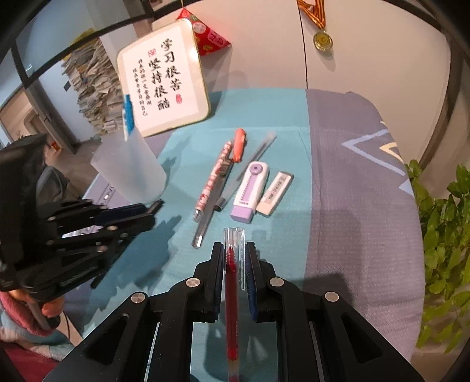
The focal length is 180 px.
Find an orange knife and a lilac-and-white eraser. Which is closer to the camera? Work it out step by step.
Orange knife: pixel (239, 144), depth: about 24.8 cm
Lilac-and-white eraser: pixel (250, 188), depth: about 19.4 cm
Depths: 19.4 < 24.8
Closer: lilac-and-white eraser
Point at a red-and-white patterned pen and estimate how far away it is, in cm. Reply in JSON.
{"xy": [212, 182], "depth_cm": 22.1}
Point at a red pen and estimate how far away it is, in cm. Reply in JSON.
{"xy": [232, 282], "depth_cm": 10.4}
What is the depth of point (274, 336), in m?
0.12
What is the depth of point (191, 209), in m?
0.21
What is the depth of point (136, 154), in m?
0.19
